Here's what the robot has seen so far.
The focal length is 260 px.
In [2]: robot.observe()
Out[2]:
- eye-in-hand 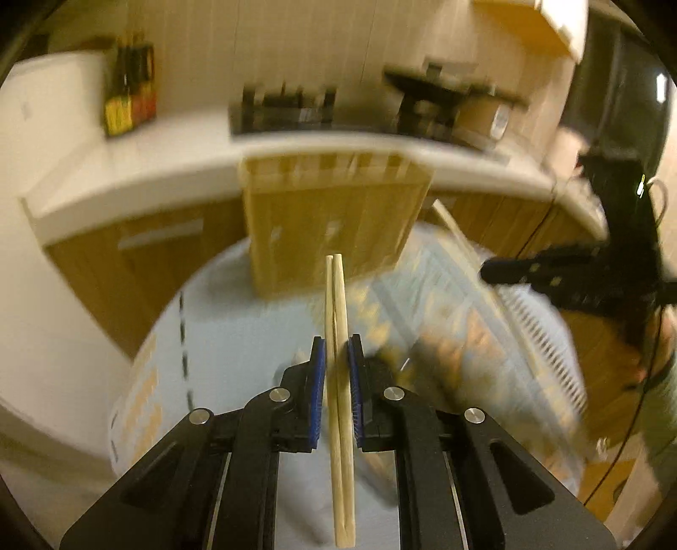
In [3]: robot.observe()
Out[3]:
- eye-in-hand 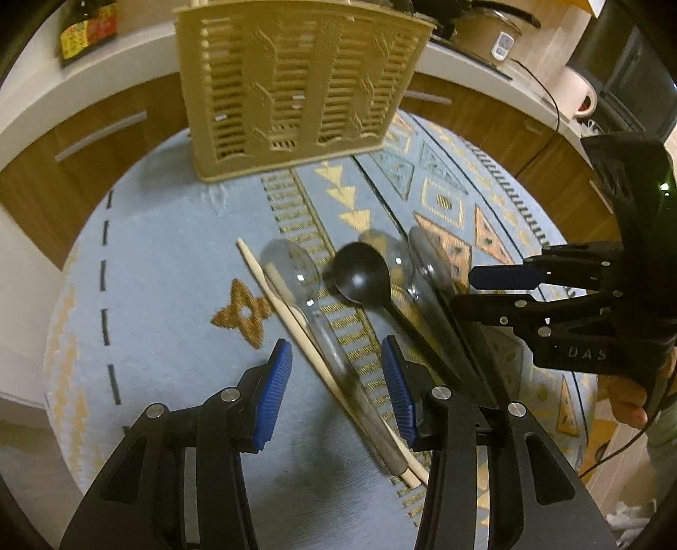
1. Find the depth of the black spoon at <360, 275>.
About 160 mm from the camera.
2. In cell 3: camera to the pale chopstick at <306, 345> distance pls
Roughly 148 mm.
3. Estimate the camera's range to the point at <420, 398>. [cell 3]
Close to 78 mm.
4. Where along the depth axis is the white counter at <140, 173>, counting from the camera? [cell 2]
It's roughly 247 mm from the lens.
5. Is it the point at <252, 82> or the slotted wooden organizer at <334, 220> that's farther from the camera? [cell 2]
The point at <252, 82> is further away.
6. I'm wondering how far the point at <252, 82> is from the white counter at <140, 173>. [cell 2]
I get 612 mm.
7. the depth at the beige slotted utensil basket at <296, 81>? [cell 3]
About 135 mm.
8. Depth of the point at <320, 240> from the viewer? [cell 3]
181 mm or so.
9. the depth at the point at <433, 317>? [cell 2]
That's 307 mm.
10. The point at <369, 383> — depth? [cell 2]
Estimated at 87 mm.
